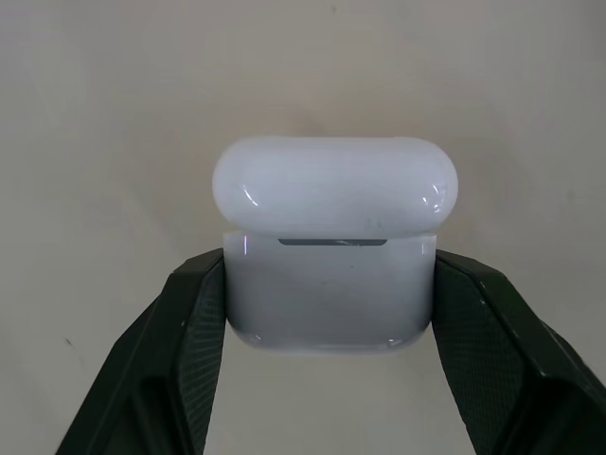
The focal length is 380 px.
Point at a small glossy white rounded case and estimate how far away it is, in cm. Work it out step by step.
Position in the image: (331, 252)
Endpoints: (334, 351), (335, 137)
Apparent size = sqrt((335 - 334)^2 + (351 - 137)^2) = 214 px
Physical size: about 4.8 cm
Depth = focal length * physical size / apparent size = 380 * 4.8 / 214 = 8.5 cm
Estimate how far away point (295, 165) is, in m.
0.074
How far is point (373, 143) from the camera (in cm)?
7.8
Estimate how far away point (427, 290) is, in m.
0.087
